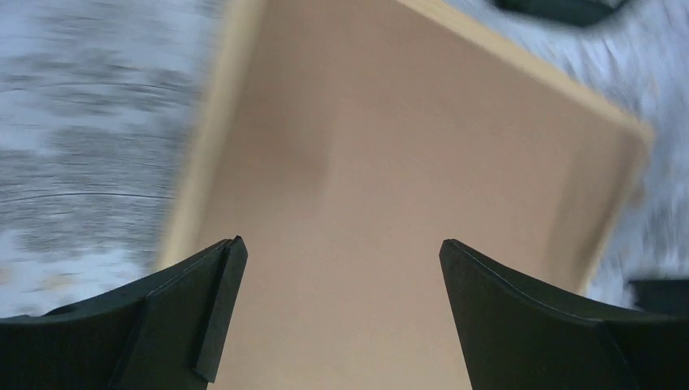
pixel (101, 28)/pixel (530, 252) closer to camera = pixel (101, 28)
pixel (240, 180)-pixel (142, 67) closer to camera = pixel (142, 67)
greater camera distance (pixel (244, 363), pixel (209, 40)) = pixel (244, 363)
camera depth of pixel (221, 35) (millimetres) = 213
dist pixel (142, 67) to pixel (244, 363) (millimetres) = 215
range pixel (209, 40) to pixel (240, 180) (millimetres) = 89
